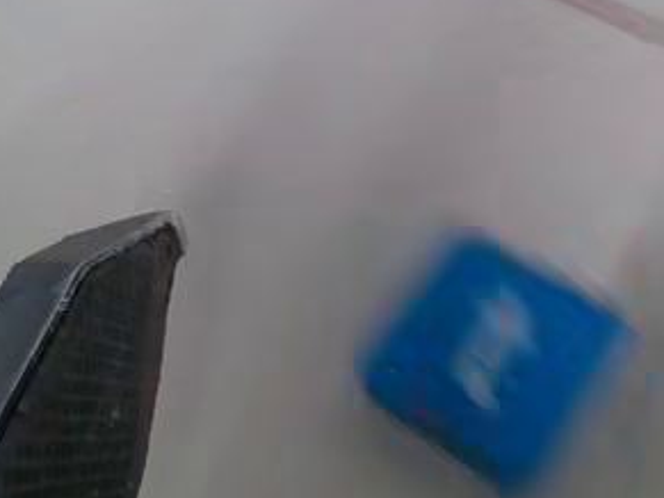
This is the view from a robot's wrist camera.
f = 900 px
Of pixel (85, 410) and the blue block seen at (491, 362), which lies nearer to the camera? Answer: Pixel (85, 410)
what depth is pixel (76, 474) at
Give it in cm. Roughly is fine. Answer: 7 cm
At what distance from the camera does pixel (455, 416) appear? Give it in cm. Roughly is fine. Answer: 12 cm
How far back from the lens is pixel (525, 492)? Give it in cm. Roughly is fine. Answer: 13 cm
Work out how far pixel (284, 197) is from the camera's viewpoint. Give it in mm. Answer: 150 mm
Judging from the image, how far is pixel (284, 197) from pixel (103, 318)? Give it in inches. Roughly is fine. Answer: 3 in
